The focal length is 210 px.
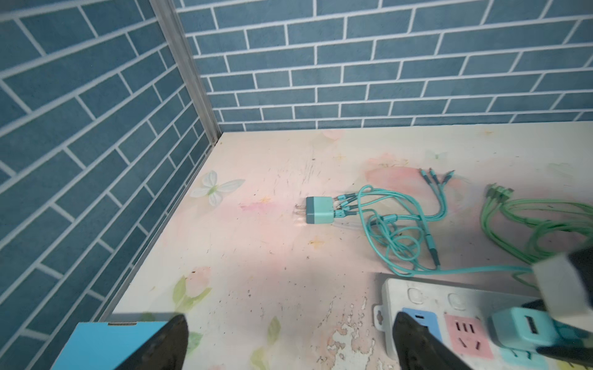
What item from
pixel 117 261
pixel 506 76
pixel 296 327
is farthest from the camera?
pixel 506 76

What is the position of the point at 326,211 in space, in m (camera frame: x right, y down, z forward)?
(0.063, 0.015, 0.344)

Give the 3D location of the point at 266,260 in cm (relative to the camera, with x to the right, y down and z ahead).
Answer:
(-3.5, 8.6, 32.9)

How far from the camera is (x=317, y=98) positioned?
0.542 metres

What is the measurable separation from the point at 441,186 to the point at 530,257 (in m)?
0.145

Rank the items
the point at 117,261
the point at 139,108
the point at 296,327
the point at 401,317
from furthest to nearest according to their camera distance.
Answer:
the point at 139,108 > the point at 117,261 > the point at 296,327 > the point at 401,317

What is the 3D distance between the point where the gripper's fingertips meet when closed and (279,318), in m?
0.201

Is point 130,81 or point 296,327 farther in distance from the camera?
point 130,81

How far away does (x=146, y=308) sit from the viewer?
0.306 m

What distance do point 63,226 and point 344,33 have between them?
58.9cm

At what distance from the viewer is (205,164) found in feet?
1.692

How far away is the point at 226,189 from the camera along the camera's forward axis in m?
0.449

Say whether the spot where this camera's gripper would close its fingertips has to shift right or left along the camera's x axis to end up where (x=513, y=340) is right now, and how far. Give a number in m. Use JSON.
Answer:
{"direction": "right", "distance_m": 0.185}

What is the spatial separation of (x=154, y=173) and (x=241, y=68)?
31.3 centimetres

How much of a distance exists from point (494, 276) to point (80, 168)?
0.602m

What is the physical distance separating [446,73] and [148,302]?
0.707m

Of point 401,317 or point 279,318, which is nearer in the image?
point 401,317

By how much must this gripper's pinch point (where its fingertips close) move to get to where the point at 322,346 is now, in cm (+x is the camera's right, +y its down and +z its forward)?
(4.1, 10.9, 15.3)

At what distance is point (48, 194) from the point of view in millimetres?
277

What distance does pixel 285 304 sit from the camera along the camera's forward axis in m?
0.283

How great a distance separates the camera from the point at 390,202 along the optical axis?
0.370 m

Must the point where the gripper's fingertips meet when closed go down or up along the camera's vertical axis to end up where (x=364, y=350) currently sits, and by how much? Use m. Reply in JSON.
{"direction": "down", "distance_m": 0.108}

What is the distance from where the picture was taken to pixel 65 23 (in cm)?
29.0

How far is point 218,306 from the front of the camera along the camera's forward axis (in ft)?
0.962

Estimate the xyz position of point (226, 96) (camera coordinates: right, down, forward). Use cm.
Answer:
(-17.1, -27.4, 57.5)

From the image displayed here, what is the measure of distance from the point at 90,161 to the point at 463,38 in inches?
27.89

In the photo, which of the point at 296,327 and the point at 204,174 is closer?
the point at 296,327
